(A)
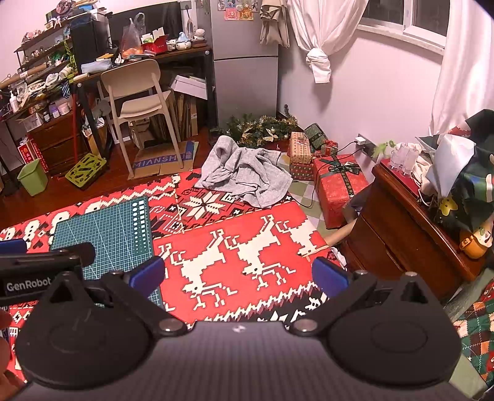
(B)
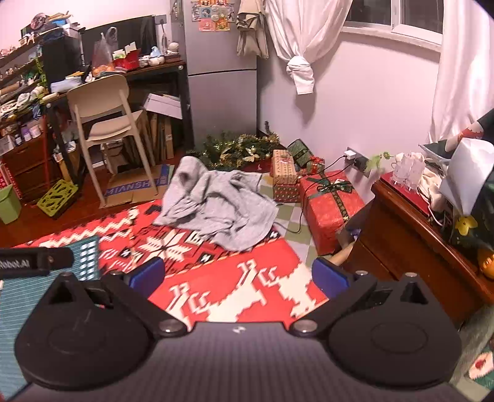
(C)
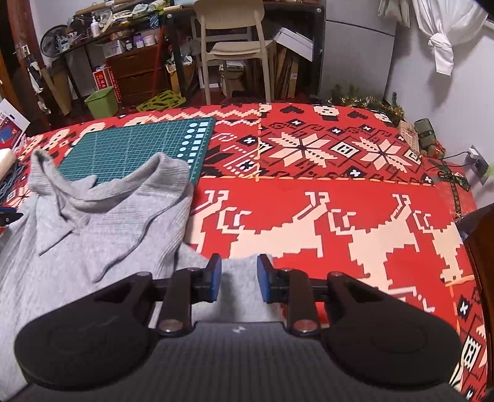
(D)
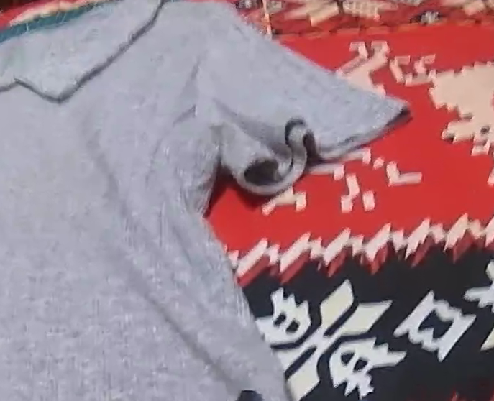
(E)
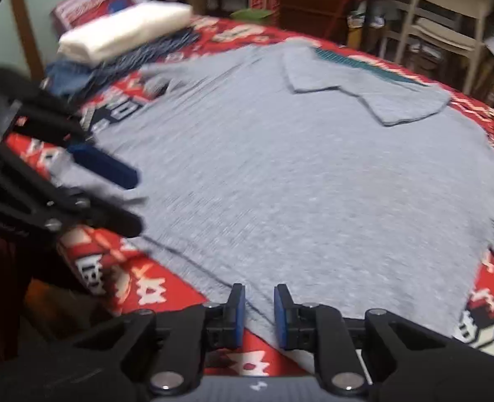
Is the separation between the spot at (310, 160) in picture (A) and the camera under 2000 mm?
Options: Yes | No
Yes
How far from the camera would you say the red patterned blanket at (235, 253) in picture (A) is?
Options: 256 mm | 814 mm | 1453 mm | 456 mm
456 mm
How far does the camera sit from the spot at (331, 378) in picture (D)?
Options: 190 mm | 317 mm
190 mm
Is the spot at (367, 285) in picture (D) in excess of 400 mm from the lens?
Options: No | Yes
No
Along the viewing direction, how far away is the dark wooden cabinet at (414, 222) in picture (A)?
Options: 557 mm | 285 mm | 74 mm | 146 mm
557 mm
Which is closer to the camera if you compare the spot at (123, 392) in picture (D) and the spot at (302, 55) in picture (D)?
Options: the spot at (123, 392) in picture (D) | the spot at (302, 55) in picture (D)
the spot at (123, 392) in picture (D)
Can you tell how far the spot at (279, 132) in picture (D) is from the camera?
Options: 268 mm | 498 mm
268 mm
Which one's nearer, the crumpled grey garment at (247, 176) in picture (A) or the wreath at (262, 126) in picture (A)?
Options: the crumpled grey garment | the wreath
the crumpled grey garment
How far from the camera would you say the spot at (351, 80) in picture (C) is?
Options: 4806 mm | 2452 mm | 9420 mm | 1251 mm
1251 mm
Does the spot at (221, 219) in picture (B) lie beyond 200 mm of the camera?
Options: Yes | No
Yes
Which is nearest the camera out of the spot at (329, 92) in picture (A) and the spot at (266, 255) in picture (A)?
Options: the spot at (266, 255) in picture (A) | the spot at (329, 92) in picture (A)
the spot at (266, 255) in picture (A)
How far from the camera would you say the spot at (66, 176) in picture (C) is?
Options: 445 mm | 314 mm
314 mm
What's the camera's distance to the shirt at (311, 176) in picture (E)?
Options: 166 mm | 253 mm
253 mm
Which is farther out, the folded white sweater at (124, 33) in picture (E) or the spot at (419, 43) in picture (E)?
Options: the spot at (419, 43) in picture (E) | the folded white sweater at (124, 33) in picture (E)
the spot at (419, 43) in picture (E)
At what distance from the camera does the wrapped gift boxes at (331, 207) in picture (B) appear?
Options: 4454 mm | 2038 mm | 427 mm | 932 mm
932 mm
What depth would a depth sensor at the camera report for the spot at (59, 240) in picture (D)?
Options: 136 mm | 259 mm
259 mm
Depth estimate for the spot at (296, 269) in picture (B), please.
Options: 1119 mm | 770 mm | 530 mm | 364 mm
364 mm
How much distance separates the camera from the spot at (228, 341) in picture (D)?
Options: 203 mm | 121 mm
203 mm
